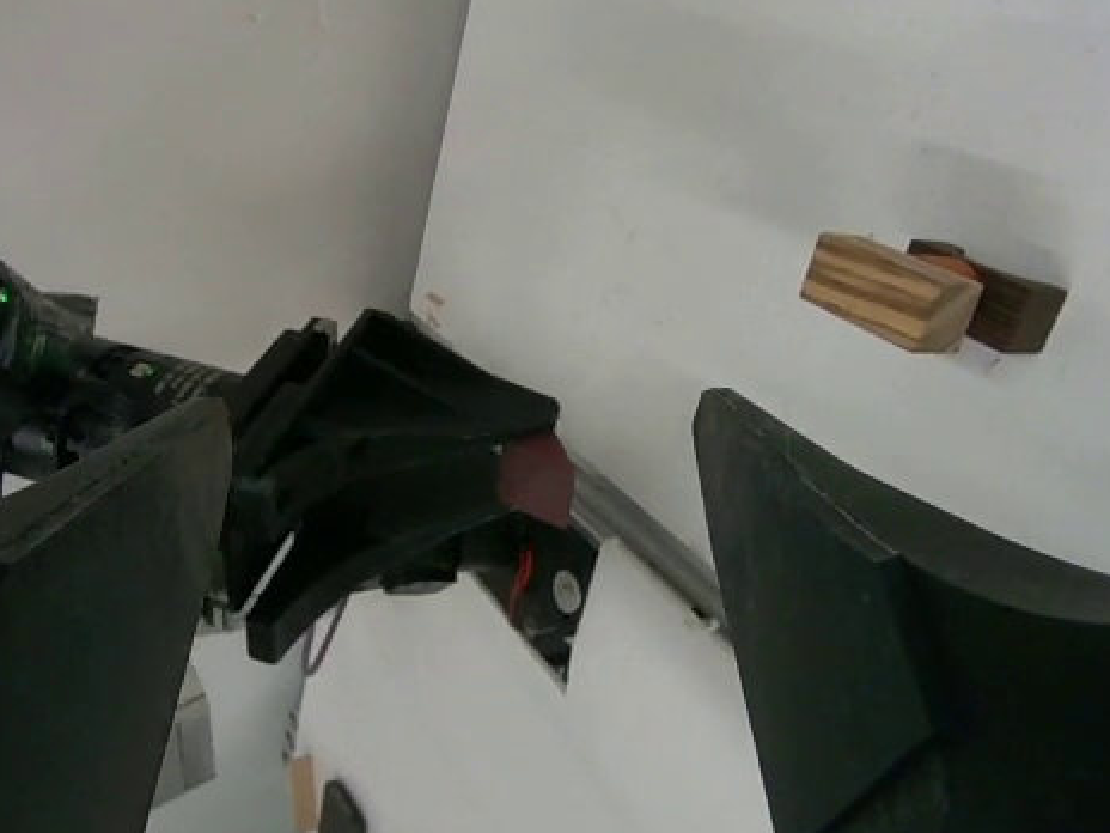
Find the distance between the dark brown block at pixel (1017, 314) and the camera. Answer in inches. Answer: 14.8in
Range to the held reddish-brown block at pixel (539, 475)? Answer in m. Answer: 0.333m
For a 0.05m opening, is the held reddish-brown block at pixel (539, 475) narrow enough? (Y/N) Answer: Y
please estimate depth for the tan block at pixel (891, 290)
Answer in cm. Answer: 35.9cm
